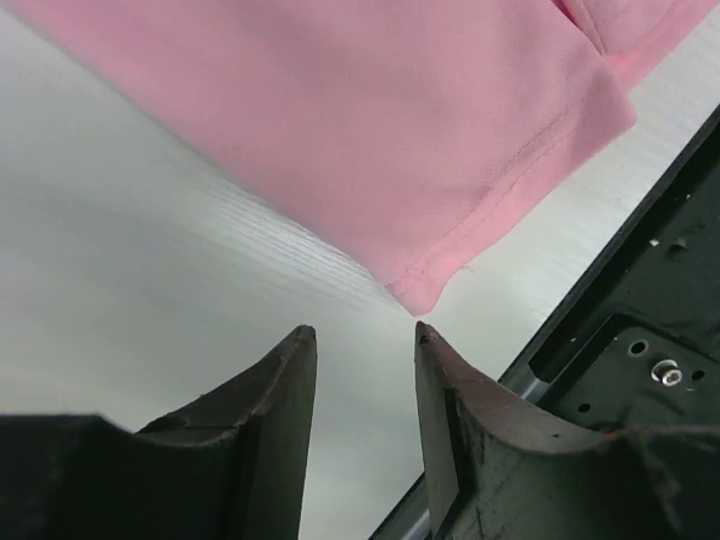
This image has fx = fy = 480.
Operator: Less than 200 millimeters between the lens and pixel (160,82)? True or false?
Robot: True.
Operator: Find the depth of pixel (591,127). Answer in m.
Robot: 0.180 meters.
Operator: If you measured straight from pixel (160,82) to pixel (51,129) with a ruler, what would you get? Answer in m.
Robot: 0.043 meters.
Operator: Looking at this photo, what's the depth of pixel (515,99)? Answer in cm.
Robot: 17.4 centimeters.
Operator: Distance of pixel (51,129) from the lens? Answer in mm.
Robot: 168 millimeters.
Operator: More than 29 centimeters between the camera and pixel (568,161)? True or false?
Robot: False.
